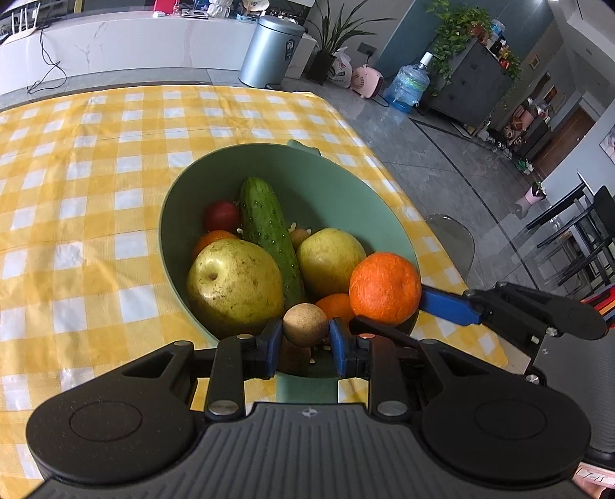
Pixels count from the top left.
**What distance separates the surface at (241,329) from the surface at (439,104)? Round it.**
289 cm or so.

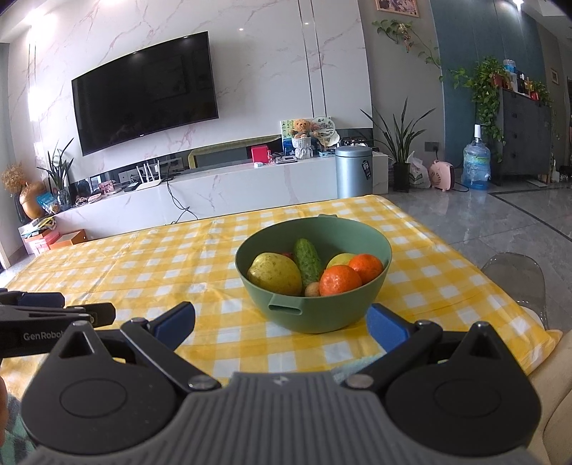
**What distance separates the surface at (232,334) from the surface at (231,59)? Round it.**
201 cm or so.

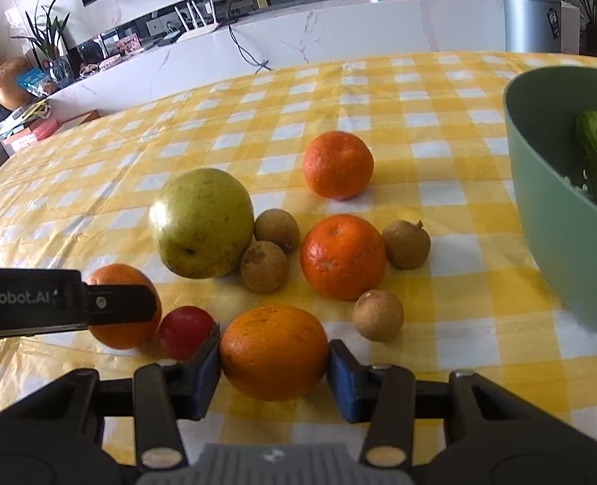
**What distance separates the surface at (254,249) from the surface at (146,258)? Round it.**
10 cm or so.

